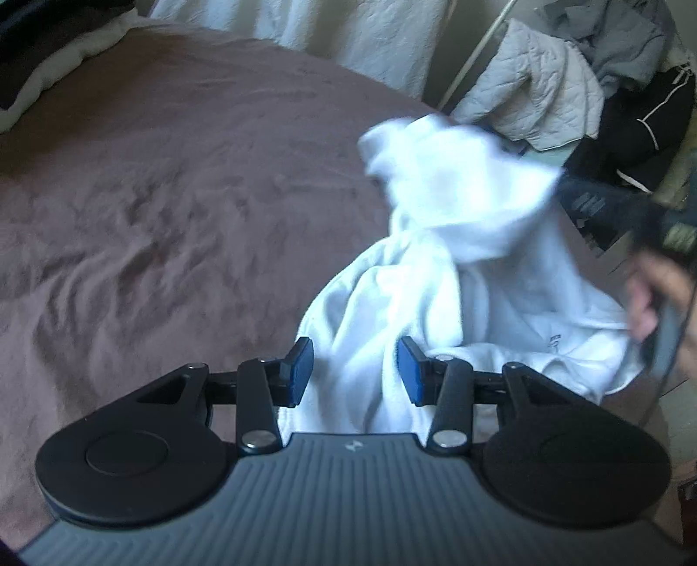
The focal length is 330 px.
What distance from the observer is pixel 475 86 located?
0.900 meters

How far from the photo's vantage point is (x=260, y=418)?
0.071 m

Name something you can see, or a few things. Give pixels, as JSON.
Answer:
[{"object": "brown bedspread", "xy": [174, 196]}, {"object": "white garment", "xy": [435, 270]}]

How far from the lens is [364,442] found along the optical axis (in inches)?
2.48

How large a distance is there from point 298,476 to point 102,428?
4.8cm

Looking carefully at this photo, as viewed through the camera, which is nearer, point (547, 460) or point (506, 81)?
point (547, 460)

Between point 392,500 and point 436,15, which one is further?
point 436,15

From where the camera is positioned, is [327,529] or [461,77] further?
[461,77]

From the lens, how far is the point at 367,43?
72.1 centimetres

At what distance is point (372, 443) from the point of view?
63mm

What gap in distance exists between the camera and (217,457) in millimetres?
54

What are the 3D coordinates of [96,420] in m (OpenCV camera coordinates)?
(-0.062, 0.032, 0.054)

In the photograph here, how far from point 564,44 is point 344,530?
4.454 feet

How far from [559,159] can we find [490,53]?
461mm

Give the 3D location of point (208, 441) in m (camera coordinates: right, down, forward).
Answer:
(-0.031, 0.033, 0.058)

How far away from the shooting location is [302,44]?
0.682 m

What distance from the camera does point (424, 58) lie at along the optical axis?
76.0 centimetres

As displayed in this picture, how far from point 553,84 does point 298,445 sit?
1215 millimetres
